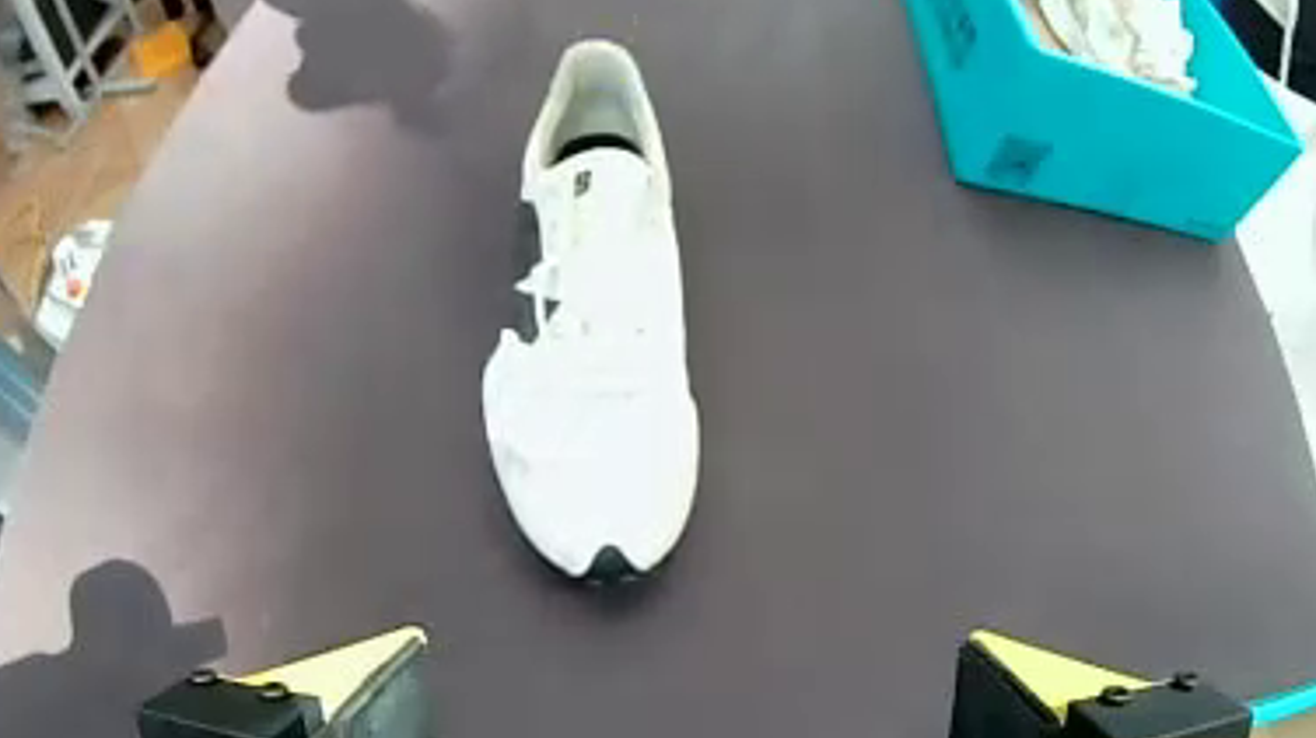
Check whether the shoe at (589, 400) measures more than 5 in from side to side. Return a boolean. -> false
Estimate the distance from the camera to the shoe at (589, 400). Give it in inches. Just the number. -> 13.0
